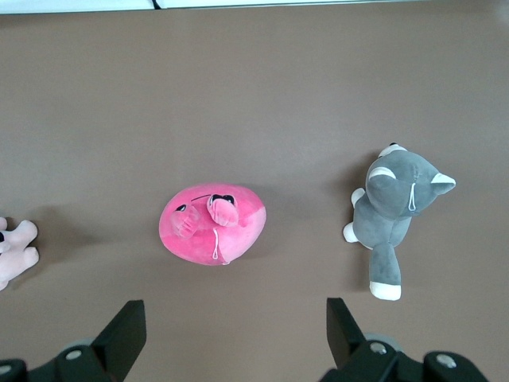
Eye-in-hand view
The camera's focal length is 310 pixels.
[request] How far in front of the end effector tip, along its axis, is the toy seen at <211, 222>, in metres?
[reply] 0.312 m
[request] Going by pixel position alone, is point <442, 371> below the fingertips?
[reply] yes
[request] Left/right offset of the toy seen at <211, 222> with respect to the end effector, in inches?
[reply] 2.2 in left
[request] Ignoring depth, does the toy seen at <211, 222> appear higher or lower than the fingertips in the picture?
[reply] higher
